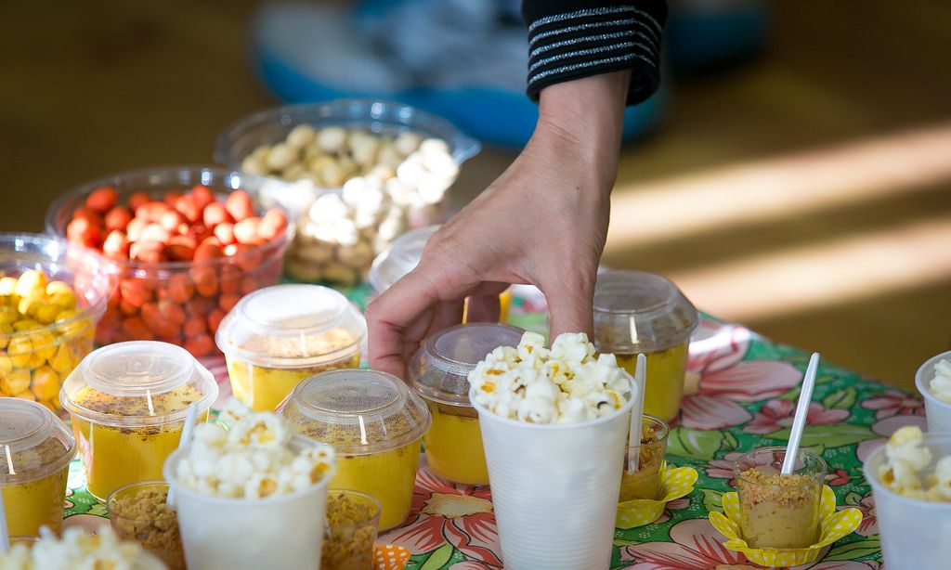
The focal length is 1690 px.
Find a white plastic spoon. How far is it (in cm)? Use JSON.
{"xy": [800, 416], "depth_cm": 69.6}
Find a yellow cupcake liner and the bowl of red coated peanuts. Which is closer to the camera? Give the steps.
Yellow cupcake liner: at (654, 507), depth ≈ 71.9 cm
Bowl of red coated peanuts: at (175, 248), depth ≈ 89.4 cm
Depths: 71.9 < 89.4
Closer: yellow cupcake liner
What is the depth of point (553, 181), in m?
0.77
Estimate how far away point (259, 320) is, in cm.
80.2
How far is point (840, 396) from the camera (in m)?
0.84
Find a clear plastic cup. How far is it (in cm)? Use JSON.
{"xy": [132, 408], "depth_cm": 72.8}
